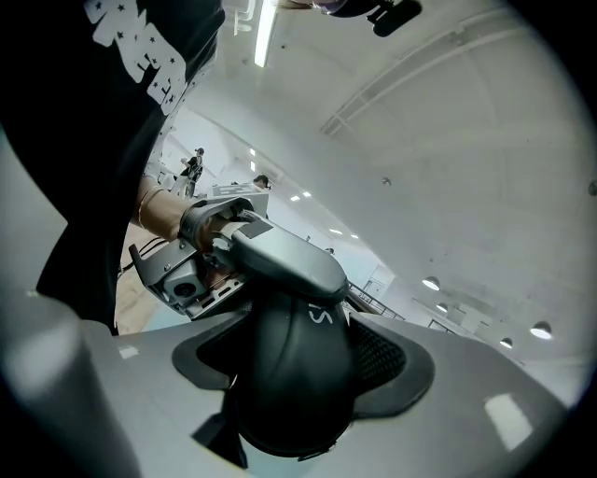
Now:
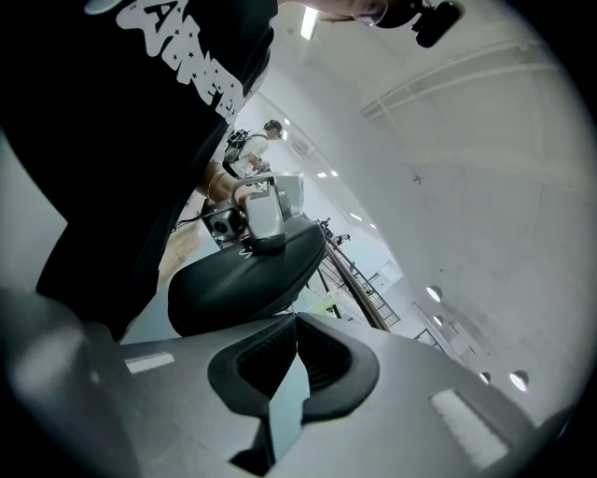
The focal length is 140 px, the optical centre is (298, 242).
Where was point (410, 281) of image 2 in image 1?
[405, 279]
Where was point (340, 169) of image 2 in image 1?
[312, 188]
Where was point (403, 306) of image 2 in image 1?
[404, 305]
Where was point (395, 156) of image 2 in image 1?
[361, 165]
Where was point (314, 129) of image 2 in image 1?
[280, 154]
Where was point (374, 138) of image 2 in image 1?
[338, 153]
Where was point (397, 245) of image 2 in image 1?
[382, 248]
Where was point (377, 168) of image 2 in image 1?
[346, 180]
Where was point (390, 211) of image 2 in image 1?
[367, 218]
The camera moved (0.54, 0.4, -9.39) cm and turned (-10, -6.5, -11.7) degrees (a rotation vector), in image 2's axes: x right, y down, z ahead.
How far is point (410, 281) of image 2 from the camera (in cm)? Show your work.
Match in image 1: (405, 279)
Lens distortion: too large to triangulate
Depth by eye ≈ 485.0 cm
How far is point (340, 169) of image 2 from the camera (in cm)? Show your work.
Match in image 1: (312, 188)
Lens distortion: too large to triangulate
Depth by eye ≈ 300.2 cm
